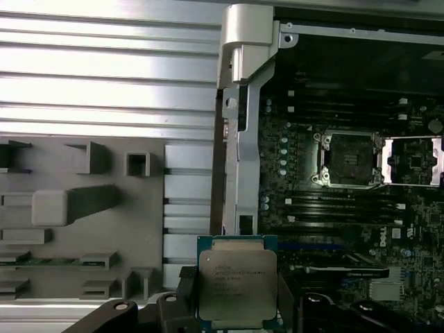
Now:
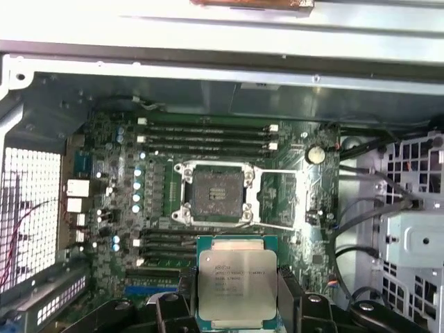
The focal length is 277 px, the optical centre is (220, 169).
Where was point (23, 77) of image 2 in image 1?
[289, 39]
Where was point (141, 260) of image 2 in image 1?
[293, 216]
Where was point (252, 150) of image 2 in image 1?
[379, 122]
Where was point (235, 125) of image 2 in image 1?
[365, 100]
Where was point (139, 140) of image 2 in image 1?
[290, 110]
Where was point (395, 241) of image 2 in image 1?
out of view
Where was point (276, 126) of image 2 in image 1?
[406, 100]
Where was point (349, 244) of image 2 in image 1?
out of view
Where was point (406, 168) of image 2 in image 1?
out of view
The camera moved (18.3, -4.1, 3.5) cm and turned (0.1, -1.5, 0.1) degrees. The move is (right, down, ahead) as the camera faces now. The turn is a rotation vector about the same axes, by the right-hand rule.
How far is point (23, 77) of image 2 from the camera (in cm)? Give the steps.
Match in image 1: (289, 39)
Lens distortion: small
Without the rotation = (289, 39) rotated by (-0.1, 1.5, -0.1) degrees = (296, 39)
Shift in x = 296 - 23 = 273 px
Pixels from centre = 296 - 220 = 76 px
Depth = (focal length × move right - pixels from centre × move ahead) / shift = (277 × 18.3 - 76 × 3.5) / 273 = (5069.1 - 266) / 273 = 4803.1 / 273 = 17.6 cm
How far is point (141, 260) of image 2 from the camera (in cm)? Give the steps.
Match in image 1: (293, 216)
Lens distortion: small
Without the rotation = (293, 216) rotated by (-0.1, 1.5, -0.1) degrees = (301, 217)
Shift in x = 301 - 141 = 160 px
Pixels from centre = 301 - 220 = 81 px
Depth = (focal length × move right - pixels from centre × move ahead) / shift = (277 × 18.3 - 81 × 3.5) / 160 = (5069.1 - 283.5) / 160 = 4785.6 / 160 = 29.9 cm
